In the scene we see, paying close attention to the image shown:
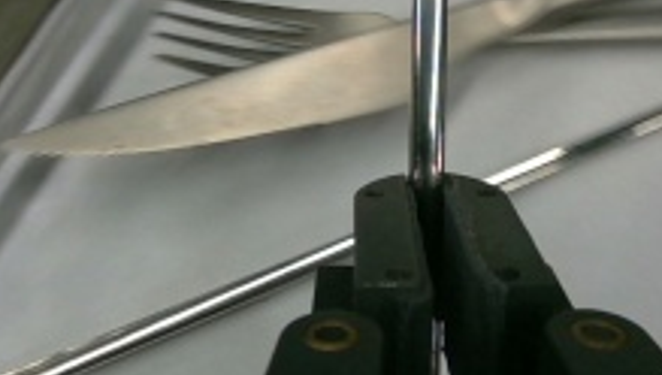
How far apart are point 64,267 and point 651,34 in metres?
0.159

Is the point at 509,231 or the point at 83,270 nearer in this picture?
the point at 509,231

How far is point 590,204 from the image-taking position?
0.517 ft

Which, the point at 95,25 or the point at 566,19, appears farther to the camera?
the point at 95,25

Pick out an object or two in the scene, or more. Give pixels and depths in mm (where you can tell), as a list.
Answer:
- fork [231,25]: 176 mm
- knife [243,95]: 151 mm
- thin metal chopstick [427,4]

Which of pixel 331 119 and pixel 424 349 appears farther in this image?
pixel 331 119

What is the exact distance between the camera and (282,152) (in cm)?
16.8

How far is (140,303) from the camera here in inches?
6.45

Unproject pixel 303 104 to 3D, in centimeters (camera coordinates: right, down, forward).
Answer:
(-0.6, -1.9, 15.0)

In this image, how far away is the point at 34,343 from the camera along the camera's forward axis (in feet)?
0.539

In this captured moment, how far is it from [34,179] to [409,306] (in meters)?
0.129

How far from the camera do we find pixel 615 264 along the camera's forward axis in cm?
15.4

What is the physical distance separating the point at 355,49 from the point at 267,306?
6.5cm

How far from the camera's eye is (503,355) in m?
0.074

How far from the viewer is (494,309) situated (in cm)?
7.4

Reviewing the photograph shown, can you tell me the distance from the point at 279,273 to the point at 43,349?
0.197ft

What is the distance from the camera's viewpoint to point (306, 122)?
0.492ft

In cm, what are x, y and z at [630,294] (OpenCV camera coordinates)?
(7.2, 2.6, 15.3)
